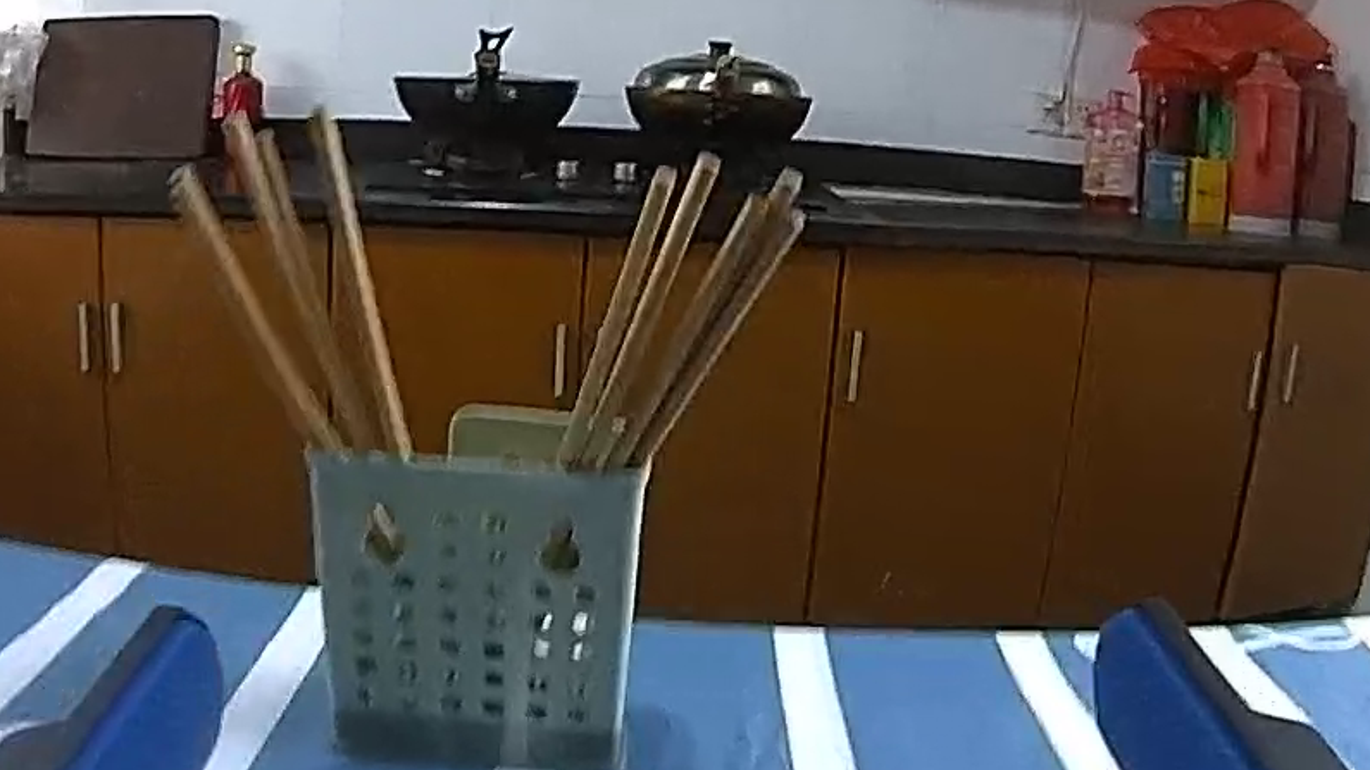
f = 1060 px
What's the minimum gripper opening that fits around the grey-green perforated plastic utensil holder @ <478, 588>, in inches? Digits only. 5
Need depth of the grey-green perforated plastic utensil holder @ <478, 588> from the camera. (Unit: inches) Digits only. 16
